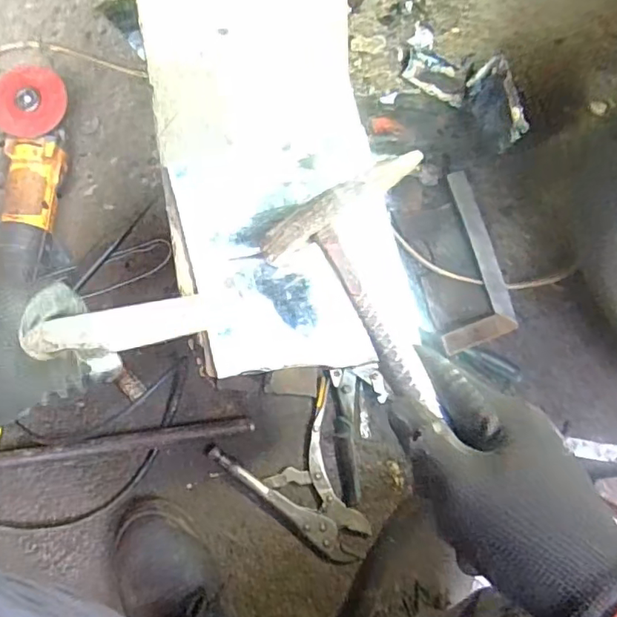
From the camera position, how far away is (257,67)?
1.478 ft

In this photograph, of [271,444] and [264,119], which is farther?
[271,444]

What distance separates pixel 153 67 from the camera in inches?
17.25

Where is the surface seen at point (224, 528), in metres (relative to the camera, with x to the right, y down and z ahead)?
(-0.103, 0.269, 0.649)

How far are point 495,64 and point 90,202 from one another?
53.2 centimetres

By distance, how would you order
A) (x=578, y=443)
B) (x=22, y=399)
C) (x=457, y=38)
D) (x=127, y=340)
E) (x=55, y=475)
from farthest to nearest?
(x=457, y=38)
(x=578, y=443)
(x=55, y=475)
(x=127, y=340)
(x=22, y=399)

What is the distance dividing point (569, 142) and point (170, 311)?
627mm

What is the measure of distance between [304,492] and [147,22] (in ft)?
1.673

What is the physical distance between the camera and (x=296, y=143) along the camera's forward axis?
1.441 feet

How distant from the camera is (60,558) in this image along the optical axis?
0.624 m

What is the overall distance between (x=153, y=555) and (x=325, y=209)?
0.430m

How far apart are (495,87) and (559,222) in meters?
0.191

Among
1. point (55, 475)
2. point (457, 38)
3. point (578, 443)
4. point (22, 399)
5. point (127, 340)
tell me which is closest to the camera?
point (22, 399)

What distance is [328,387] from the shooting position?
68.1 centimetres

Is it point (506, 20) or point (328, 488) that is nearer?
point (328, 488)

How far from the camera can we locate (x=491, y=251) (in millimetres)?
729

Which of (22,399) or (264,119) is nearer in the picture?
(22,399)

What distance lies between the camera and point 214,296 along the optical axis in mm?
405

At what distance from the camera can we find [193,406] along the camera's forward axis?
0.669 m

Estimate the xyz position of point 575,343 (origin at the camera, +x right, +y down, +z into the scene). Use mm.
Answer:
(346, 48, 746)

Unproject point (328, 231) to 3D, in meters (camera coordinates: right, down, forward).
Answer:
(0.012, -0.052, 0.382)

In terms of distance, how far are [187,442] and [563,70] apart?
680mm

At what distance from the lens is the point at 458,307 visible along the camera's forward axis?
0.722m
